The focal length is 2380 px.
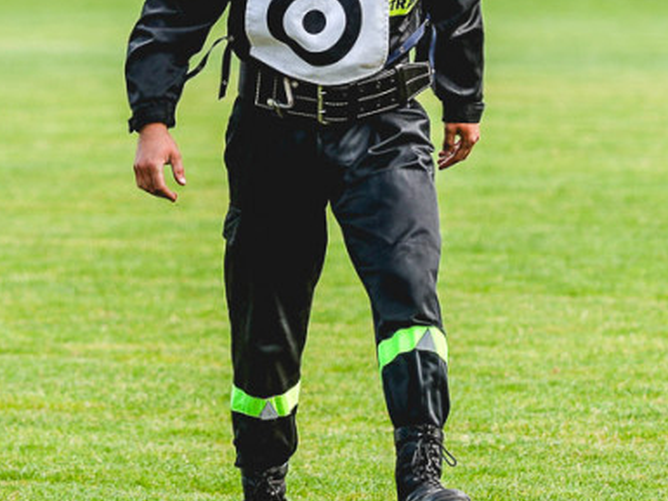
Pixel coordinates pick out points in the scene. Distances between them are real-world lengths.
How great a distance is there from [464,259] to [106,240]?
175 centimetres

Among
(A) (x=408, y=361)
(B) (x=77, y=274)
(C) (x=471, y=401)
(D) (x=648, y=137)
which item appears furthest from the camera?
(D) (x=648, y=137)

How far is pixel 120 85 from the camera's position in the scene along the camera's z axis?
1909cm

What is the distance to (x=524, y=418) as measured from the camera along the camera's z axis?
23.6 feet

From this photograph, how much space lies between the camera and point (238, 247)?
5.67 metres

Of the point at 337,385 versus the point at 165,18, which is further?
the point at 337,385

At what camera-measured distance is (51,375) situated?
26.1 feet

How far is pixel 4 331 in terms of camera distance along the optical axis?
874 cm

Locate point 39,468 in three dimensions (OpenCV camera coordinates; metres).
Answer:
(-0.82, 0.60, 6.64)

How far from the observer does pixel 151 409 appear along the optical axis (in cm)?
739

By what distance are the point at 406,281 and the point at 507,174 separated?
310 inches

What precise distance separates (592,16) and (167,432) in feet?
69.6

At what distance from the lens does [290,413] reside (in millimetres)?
5793

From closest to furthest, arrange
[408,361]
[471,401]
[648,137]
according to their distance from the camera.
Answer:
[408,361], [471,401], [648,137]

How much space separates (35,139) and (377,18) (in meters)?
9.99

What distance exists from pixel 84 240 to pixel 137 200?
4.88 ft

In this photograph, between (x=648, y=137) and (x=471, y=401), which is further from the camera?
(x=648, y=137)

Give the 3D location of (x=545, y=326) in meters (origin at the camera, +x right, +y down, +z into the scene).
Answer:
(0.78, 0.28, 8.72)

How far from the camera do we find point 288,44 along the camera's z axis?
5.51 metres

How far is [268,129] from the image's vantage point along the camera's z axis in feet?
18.3

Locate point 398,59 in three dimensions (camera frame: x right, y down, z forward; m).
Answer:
(0.15, -0.45, 5.62)

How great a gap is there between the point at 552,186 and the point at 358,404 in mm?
5390

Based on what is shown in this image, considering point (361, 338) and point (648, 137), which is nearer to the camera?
point (361, 338)
